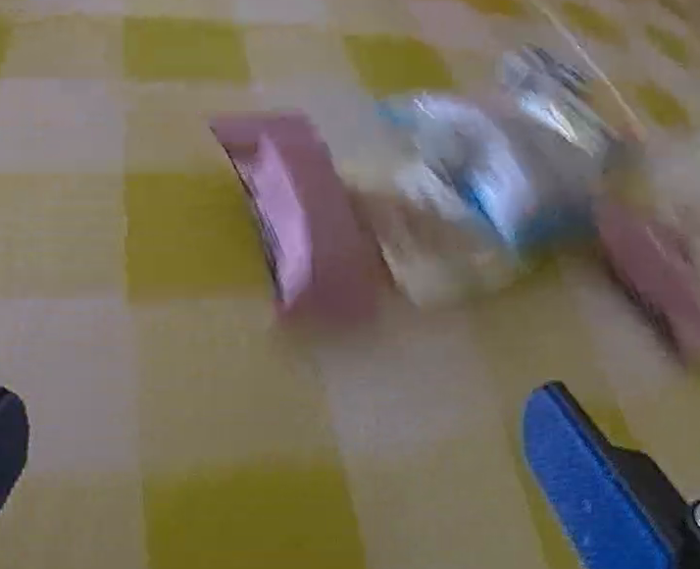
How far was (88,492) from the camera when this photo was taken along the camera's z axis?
14.1 cm

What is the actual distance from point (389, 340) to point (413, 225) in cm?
4.0

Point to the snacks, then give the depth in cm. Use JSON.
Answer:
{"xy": [437, 206], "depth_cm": 21.3}

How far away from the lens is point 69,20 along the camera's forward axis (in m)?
0.250

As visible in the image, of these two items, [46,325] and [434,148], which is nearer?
[46,325]

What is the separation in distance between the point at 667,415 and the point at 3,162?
0.275 m

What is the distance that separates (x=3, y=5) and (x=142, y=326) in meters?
0.201

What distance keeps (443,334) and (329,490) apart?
2.80 inches

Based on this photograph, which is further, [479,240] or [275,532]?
[479,240]

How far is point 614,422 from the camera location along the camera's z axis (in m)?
0.209

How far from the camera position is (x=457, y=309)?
0.713 feet

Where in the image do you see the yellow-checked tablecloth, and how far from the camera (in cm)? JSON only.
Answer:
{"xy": [45, 206], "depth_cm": 18.6}

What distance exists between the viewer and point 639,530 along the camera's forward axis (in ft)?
0.246

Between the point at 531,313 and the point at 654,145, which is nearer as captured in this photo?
the point at 531,313

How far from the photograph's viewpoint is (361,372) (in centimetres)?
18.9

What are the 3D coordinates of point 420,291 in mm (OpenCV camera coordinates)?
(24, 3, 208)

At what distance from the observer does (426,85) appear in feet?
0.986

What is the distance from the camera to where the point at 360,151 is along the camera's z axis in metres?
0.253

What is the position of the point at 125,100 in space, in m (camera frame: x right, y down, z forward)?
(-0.092, -0.075, 0.228)
